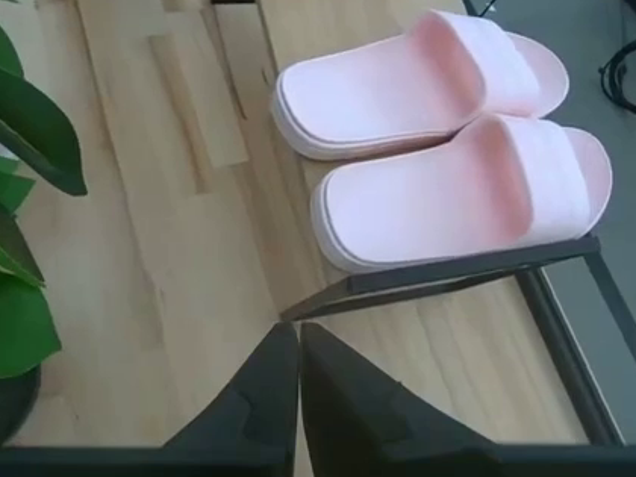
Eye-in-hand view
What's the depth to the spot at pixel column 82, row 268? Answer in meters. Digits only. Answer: 0.436
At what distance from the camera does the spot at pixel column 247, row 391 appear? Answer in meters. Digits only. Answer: 0.070
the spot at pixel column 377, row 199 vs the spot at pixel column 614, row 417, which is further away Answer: spot at pixel column 614, row 417
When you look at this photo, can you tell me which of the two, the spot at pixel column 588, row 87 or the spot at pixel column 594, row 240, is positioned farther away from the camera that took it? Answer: spot at pixel column 588, row 87
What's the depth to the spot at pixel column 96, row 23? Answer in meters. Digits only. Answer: 0.531
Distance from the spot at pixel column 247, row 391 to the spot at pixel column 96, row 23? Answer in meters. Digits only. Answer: 0.583
